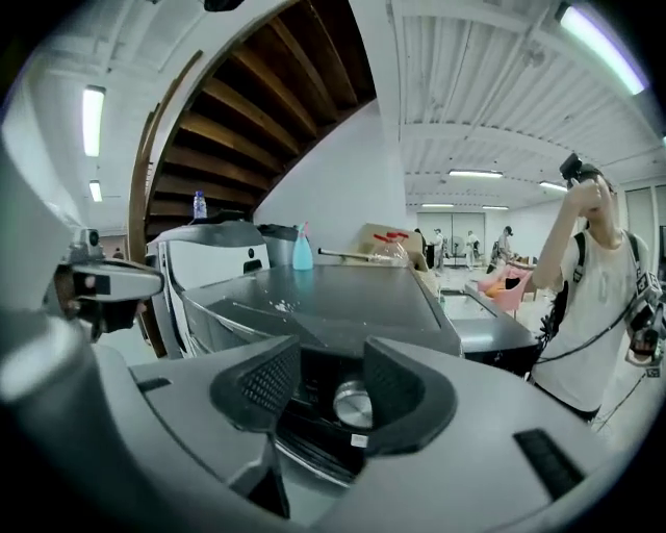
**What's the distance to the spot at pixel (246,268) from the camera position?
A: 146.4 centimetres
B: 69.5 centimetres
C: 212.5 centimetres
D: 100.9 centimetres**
B

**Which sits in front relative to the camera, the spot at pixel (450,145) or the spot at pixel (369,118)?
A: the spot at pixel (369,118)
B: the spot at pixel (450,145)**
A

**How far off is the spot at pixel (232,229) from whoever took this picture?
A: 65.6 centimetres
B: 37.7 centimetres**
A

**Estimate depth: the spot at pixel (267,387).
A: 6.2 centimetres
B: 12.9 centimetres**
A

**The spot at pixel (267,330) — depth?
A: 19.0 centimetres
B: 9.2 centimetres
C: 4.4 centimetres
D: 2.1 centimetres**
A

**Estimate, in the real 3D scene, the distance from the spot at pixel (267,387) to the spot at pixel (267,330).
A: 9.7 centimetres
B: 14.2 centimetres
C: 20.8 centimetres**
B

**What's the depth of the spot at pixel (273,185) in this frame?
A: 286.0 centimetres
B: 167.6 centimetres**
B

